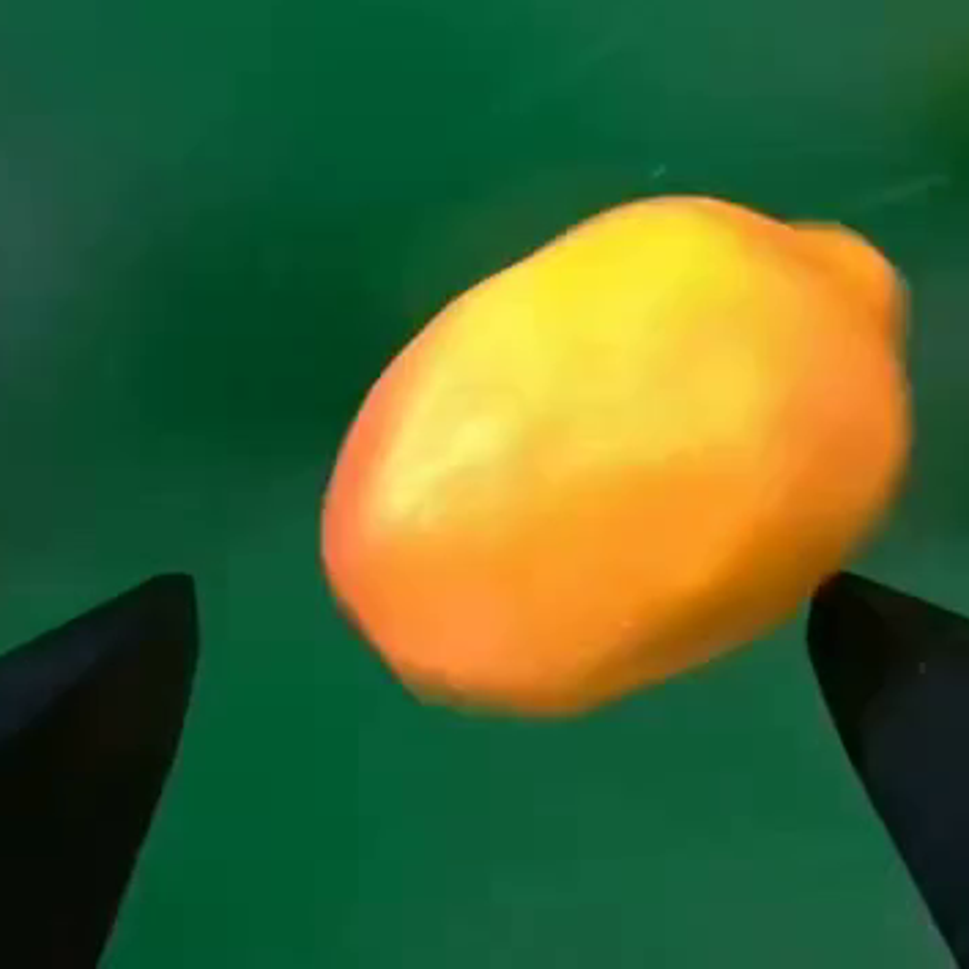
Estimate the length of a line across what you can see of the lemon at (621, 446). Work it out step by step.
Real size ≈ 5.0 cm
Opposite edges: (515, 263), (737, 644)
Size in pixels = √((737 − 515)² + (644 − 263)²) = 441 px
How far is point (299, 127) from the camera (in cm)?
11.9
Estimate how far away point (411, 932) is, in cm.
18.0
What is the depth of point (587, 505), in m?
0.090
